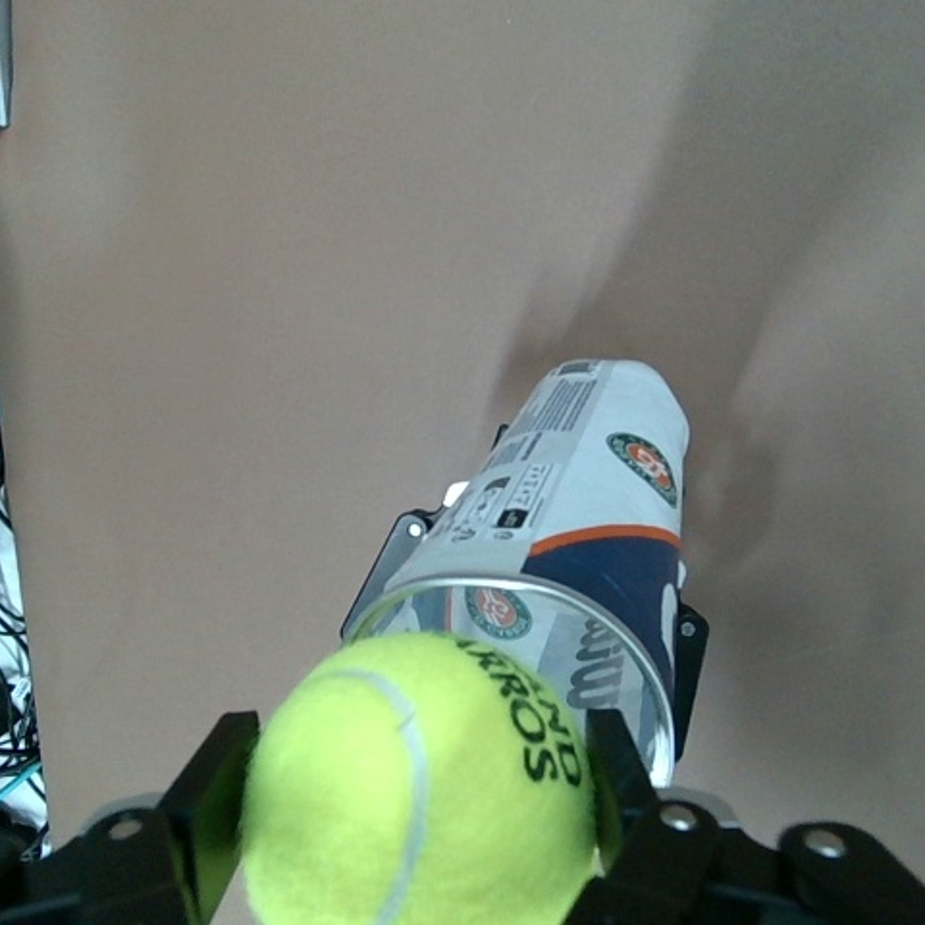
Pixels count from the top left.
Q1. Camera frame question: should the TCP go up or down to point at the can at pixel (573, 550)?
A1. up

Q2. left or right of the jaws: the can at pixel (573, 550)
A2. right

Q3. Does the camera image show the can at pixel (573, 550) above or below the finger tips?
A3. above

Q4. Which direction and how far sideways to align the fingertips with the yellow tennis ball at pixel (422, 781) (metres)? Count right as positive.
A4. +0.003

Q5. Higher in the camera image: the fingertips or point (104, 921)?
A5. the fingertips

